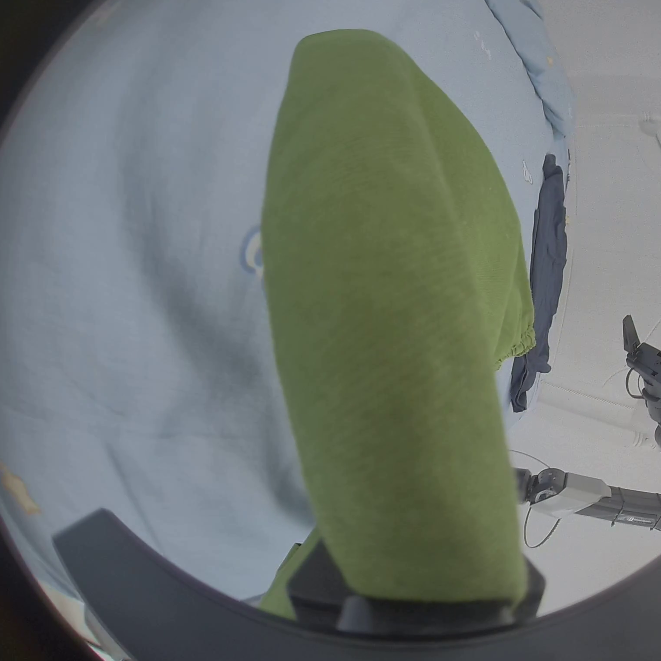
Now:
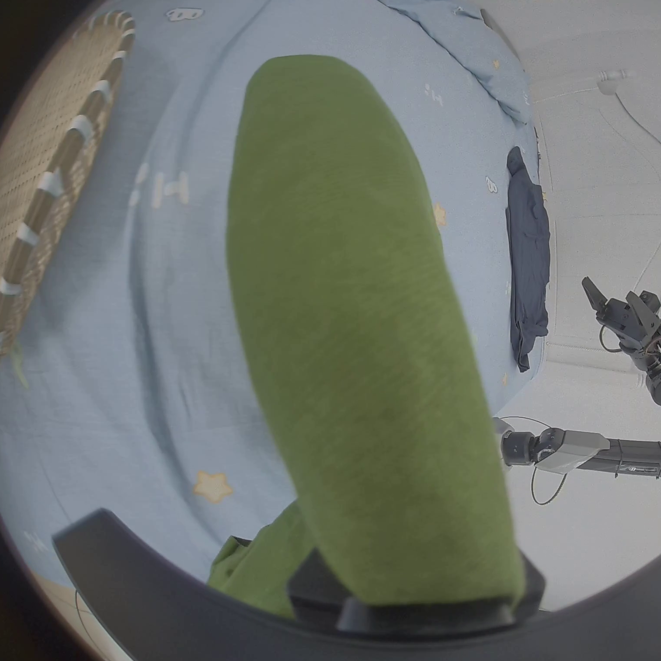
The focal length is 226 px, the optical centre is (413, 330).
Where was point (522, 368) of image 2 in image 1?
[517, 408]
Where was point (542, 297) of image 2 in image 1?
[547, 328]
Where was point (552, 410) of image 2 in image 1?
[534, 457]
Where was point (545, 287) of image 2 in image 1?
[551, 318]
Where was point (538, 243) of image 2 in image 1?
[554, 268]
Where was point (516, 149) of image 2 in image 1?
[551, 156]
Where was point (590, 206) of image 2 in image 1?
[614, 241]
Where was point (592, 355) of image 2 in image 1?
[590, 403]
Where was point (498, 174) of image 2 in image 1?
[535, 165]
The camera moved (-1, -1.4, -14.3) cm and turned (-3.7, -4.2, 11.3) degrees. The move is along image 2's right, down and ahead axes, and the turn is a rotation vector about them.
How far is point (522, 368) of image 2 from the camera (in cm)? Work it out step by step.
In image 1: (517, 408)
Lens distortion: too large to triangulate
Estimated depth ≈ 61.9 cm
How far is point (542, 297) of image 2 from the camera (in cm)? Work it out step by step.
In image 1: (547, 328)
Lens distortion: too large to triangulate
Estimated depth ≈ 80.3 cm
